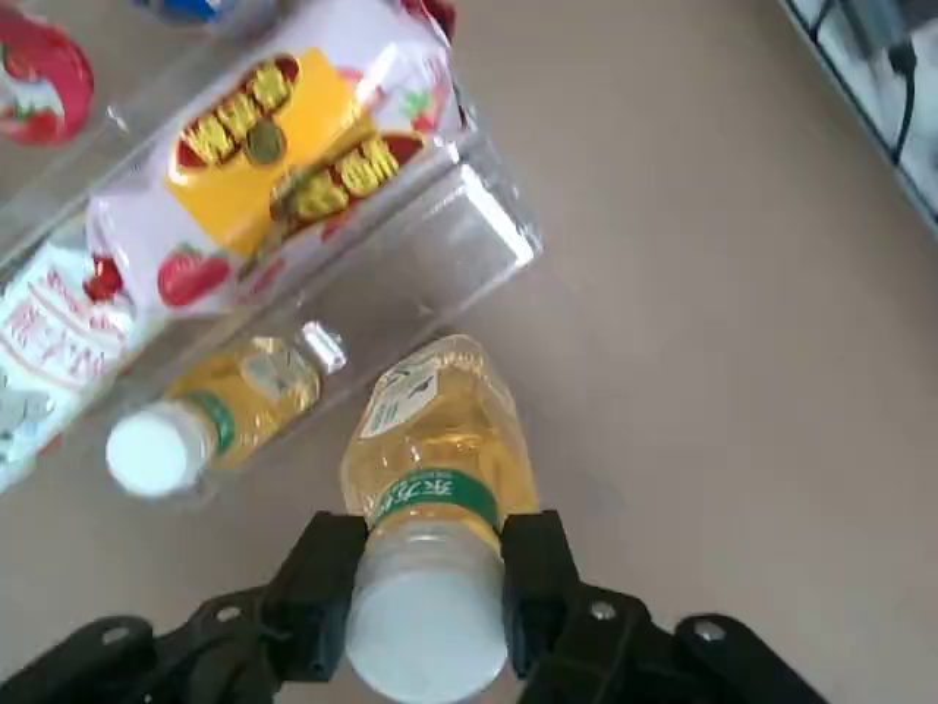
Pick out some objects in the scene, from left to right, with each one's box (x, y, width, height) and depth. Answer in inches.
- red round package: [0, 6, 94, 138]; 8.6 in
- clear plastic container: [0, 0, 541, 471]; 15.6 in
- white snack package: [0, 242, 149, 249]; 9.5 in
- pink snack package: [86, 0, 377, 314]; 8.8 in

